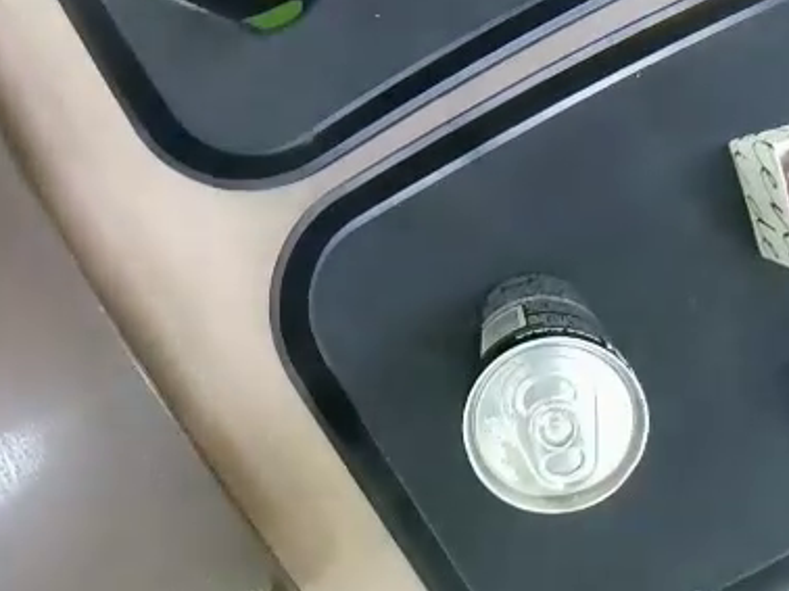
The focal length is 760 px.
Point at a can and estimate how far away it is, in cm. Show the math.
Position in the image: (554, 410)
Opposite edges: (476, 382), (648, 413)
Span in pixels = sqrt((648 - 476)^2 + (413 - 382)^2) = 175 px
Real span: about 4.9 cm
Depth = focal length * real span / span in pixels = 760 * 4.9 / 175 = 21.3 cm
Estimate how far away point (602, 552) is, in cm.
35.2
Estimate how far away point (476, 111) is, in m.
0.29
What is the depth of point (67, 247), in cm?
31.9
